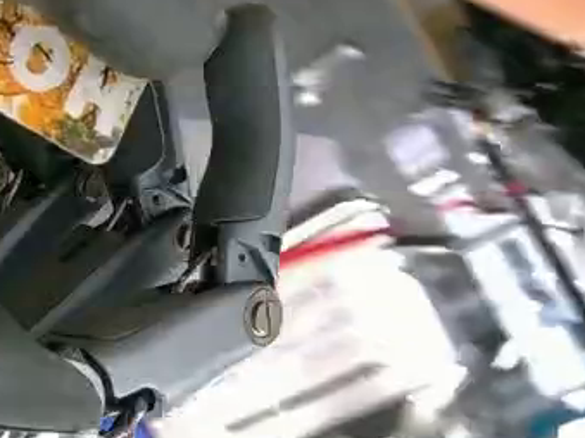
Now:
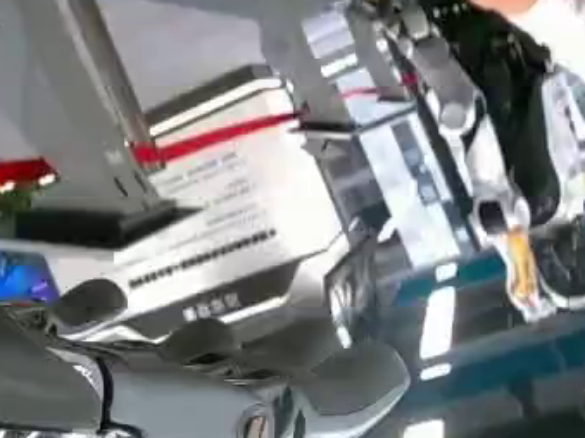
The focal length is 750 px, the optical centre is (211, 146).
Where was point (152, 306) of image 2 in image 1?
out of view
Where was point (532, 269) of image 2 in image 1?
out of view
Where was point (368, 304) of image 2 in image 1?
out of view
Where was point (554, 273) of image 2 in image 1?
out of view
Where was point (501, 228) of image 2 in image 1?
out of view
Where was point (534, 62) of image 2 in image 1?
out of view
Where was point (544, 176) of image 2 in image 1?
out of view
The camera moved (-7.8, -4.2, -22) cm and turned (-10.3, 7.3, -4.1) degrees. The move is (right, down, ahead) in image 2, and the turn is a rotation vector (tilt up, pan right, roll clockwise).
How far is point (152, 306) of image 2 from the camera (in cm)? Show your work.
Same point in image 1: out of view, so can't triangulate
Depth ≈ 797.5 cm
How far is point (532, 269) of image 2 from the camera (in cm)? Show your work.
Same point in image 1: out of view, so can't triangulate
Depth ≈ 206.0 cm
